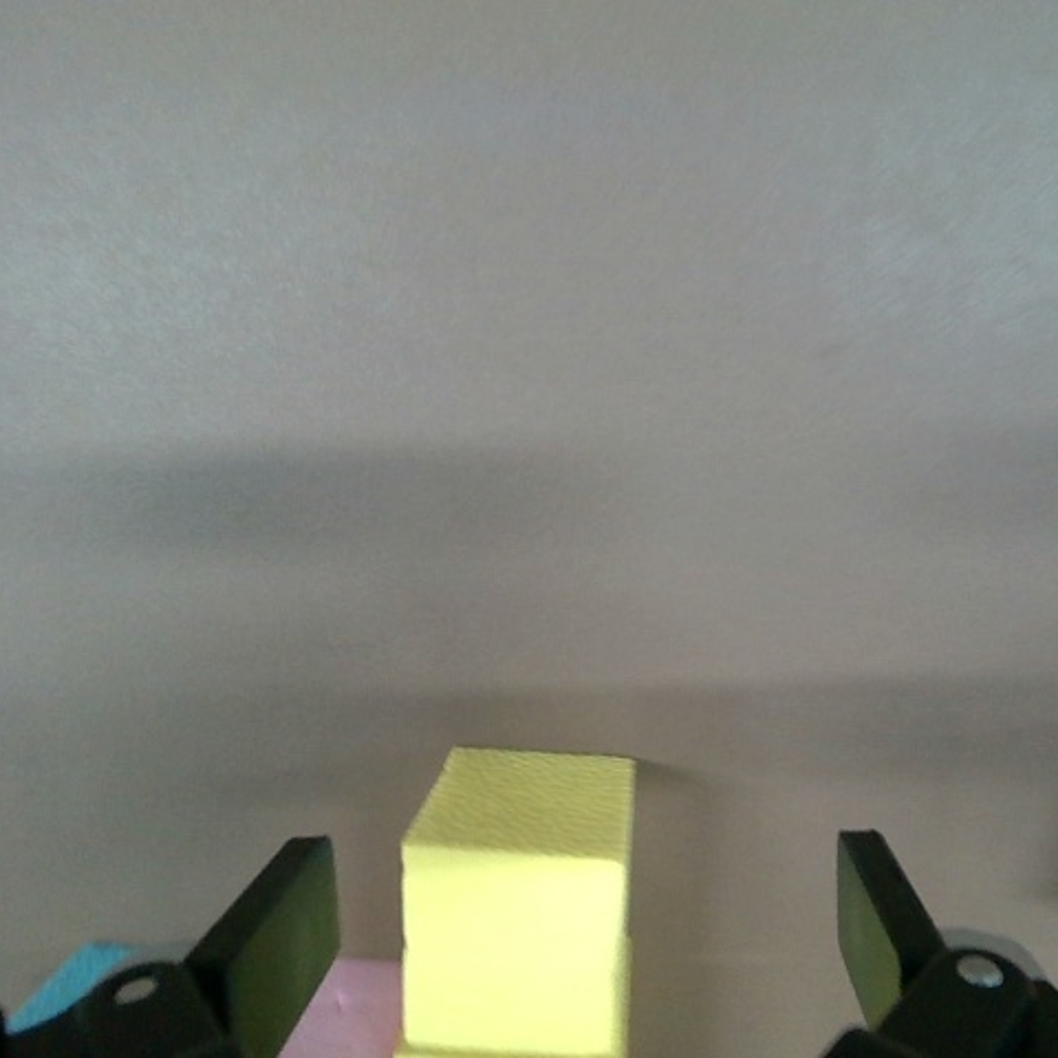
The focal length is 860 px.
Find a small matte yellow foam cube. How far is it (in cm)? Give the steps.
Location: (516, 849)
Edges: (404, 898), (624, 906)
Size in the image = √((624 − 404)² + (906 − 898)²) = 220 px
Real size ≈ 5.6 cm
Distance from the camera = focal length × real size / size in the image = 860 × 5.6 / 220 = 21.9 cm
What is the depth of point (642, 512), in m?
0.262
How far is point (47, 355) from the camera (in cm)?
25.9
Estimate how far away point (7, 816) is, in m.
0.292
